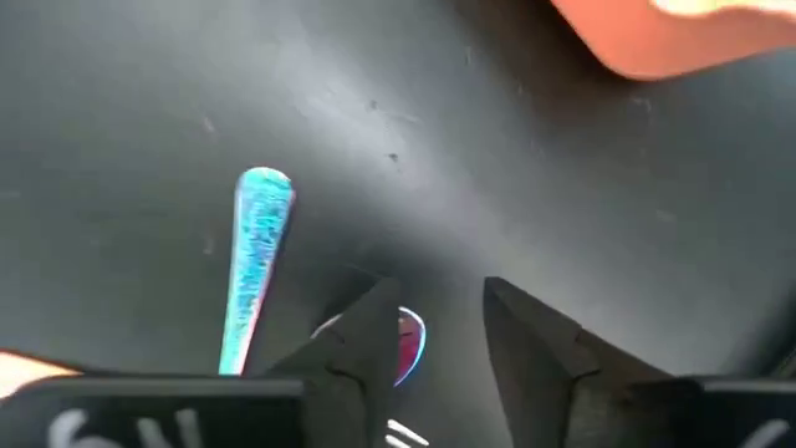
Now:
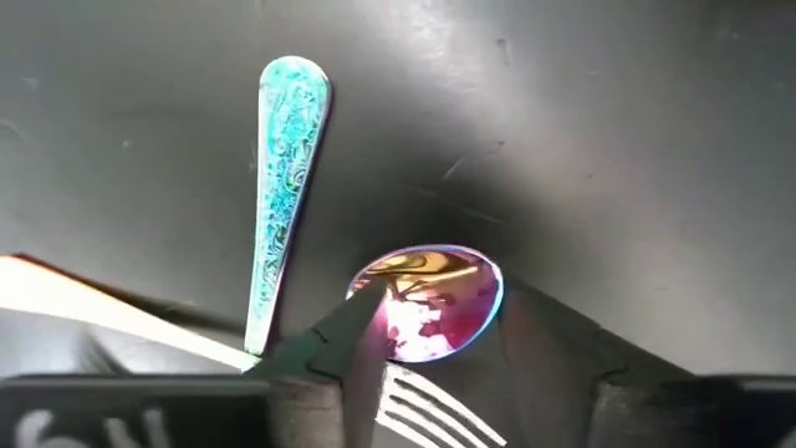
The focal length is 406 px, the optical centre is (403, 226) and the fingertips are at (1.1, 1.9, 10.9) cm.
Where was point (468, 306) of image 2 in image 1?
[401, 348]
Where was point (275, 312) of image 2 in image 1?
[243, 369]
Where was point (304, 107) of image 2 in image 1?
[273, 204]
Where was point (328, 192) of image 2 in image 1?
[285, 268]
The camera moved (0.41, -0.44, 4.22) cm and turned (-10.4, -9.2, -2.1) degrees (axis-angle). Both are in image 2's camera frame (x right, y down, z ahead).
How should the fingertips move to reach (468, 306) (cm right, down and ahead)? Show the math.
Match in image 1: (401, 348)
Lens distortion: small
Without the rotation = (401, 348) rotated by (10.4, 9.2, 2.1) degrees = (463, 273)
Shift in y = 273 - 306 = -33 px
Pixels from centre = 273 - 226 = 47 px
Depth = (focal length * move down - pixels from centre * move ahead) / shift = (406 * (-0.44) - 47 * 4.22) / (-33) = (-178.64 - 198.34) / (-33) = -376.98 / (-33) = 11.4 cm
Right of the camera = (x - centre x) * depth / focal length = (468 - 403) * 11.4 / 406 = 1.8 cm
Down from the camera = (y - centre y) * depth / focal length = (306 - 226) * 11.4 / 406 = 2.2 cm
From the fingertips = (right, down, depth) - fingertips = (1.8, 2.2, 11.4) - (1.1, 1.9, 10.9) = (0.7, 0.3, 0.5) cm
Is that point where the fingertips would close? yes
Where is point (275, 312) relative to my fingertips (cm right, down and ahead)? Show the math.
Match in image 1: (243, 369)
Lens distortion: small
Without the rotation = (243, 369) rotated by (10.4, 9.2, 2.1) degrees = (316, 281)
Shift in x = 316 - 275 = 41 px
Pixels from centre = 316 - 403 = -87 px
Depth = (focal length * move right - pixels from centre * move ahead) / shift = (406 * 0.41 - (-87) * 4.22) / 41 = (166.46 - (-367.14)) / 41 = 533.6 / 41 = 13.0 cm
Right of the camera = (x - centre x) * depth / focal length = (275 - 403) * 13.0 / 406 = -4.1 cm
Down from the camera = (y - centre y) * depth / focal length = (312 - 226) * 13.0 / 406 = 2.8 cm
From the fingertips = (right, down, depth) - fingertips = (-4.1, 2.8, 13.0) - (1.1, 1.9, 10.9) = (-5.2, 0.9, 2.1) cm
Is that point where the fingertips would close? no
